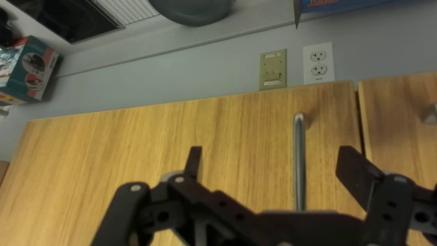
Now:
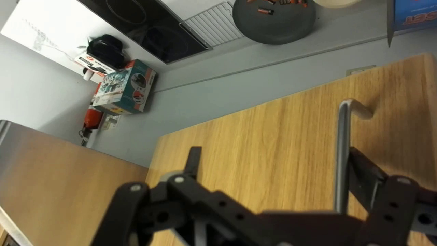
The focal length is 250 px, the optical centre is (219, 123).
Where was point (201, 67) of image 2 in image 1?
[114, 49]
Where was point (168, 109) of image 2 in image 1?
[73, 97]
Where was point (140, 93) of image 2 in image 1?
[37, 77]
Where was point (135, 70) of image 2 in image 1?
[28, 49]
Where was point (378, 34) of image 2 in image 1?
[288, 19]
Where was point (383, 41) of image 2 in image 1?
[293, 26]
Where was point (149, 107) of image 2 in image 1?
[50, 95]
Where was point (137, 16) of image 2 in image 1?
out of view
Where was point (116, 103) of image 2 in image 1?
[1, 88]
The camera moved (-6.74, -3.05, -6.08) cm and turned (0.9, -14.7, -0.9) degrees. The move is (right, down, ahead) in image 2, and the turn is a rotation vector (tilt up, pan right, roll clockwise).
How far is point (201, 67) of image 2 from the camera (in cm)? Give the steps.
In image 1: (114, 49)
Lens distortion: small
Without the rotation = (114, 49) rotated by (-0.9, 14.7, 0.9) degrees = (185, 57)
Parallax in x = 185 − 201 = -16 px
Pixels from centre = 185 − 219 = -34 px
Depth = (focal length × move right − pixels from centre × move ahead) / parallax = (250 × (-6.74) − (-34) × (-6.08)) / (-16) = (-1685 − 206.72) / (-16) = -1891.72 / (-16) = 118.2 cm
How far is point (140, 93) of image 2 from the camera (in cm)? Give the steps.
In image 1: (37, 77)
Lens distortion: small
Without the rotation = (37, 77) rotated by (-0.9, 14.7, 0.9) degrees = (122, 85)
Parallax in x = 122 − 140 = -18 px
Pixels from centre = 122 − 219 = -97 px
Depth = (focal length × move right − pixels from centre × move ahead) / parallax = (250 × (-6.74) − (-97) × (-6.08)) / (-18) = (-1685 − 589.76) / (-18) = -2274.76 / (-18) = 126.4 cm
